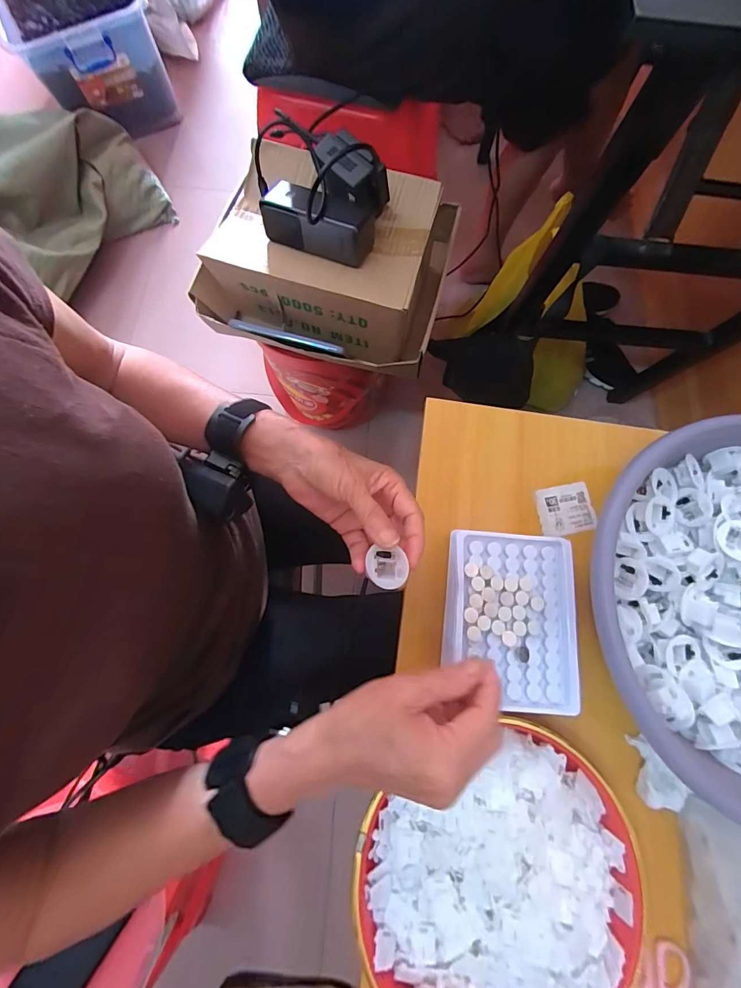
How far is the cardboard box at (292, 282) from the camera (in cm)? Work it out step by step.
Edges: (200, 248), (437, 306)
Real span ≈ 34.3 cm
Span in the image = √((437 − 200)² + (306 − 248)²) = 244 px
Focal length ≈ 420 px
Distance from the camera = focal length × real span / span in the image = 420 × 34.3 / 244 = 59.0 cm
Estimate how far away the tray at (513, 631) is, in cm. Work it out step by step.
Edges: (511, 534), (511, 712)
Real span ≈ 14.3 cm
Span in the image = 712 − 534 = 178 px
Distance from the camera = focal length × real span / span in the image = 420 × 14.3 / 178 = 33.7 cm
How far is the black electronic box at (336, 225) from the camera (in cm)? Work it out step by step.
Edges: (259, 205), (374, 241)
Real span ≈ 14.4 cm
Span in the image = √((374 − 259)² + (241 − 205)²) = 121 px
Distance from the camera = focal length × real span / span in the image = 420 × 14.4 / 121 = 50.0 cm
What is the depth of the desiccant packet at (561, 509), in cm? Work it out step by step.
Edges: (538, 519), (592, 506)
Real span ≈ 5.8 cm
Span in the image = √((592 − 538)² + (519 − 506)²) = 56 px
Distance from the camera = focal length × real span / span in the image = 420 × 5.8 / 56 = 43.5 cm
